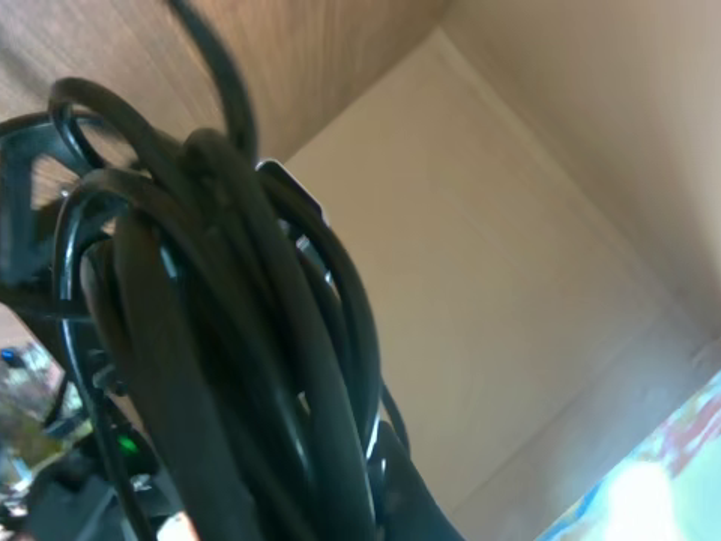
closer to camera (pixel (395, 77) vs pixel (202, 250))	pixel (202, 250)
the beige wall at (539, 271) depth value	85.8 centimetres
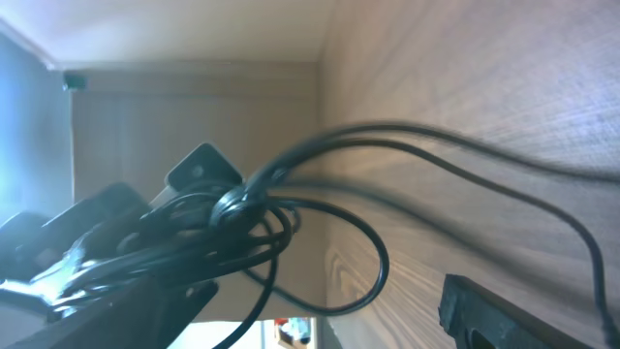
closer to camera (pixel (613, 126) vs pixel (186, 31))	pixel (613, 126)
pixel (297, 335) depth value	200.3 centimetres
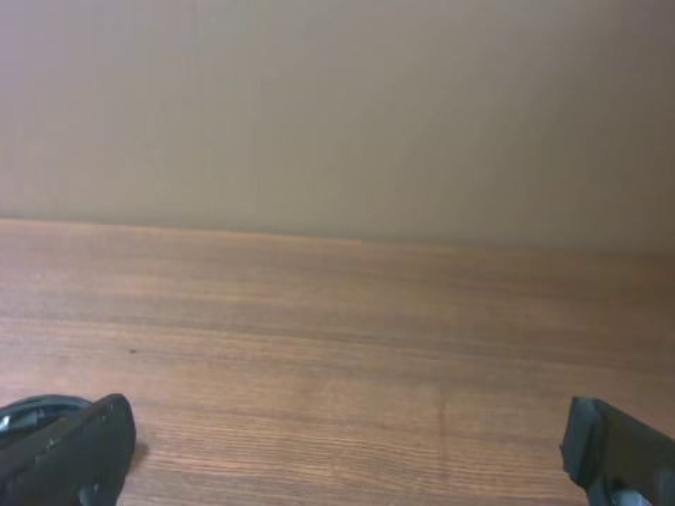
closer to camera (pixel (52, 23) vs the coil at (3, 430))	the coil at (3, 430)
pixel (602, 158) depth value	57.0 centimetres
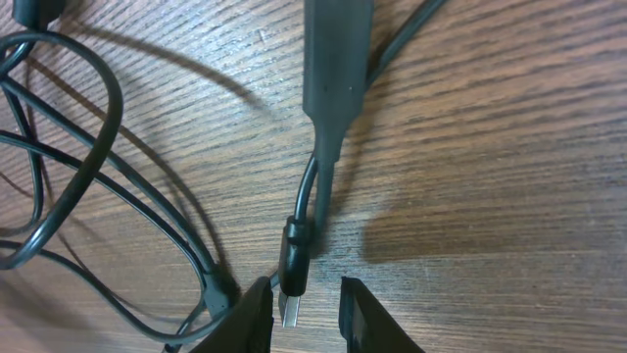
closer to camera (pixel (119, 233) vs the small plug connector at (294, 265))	the small plug connector at (294, 265)
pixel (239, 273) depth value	13.2 centimetres
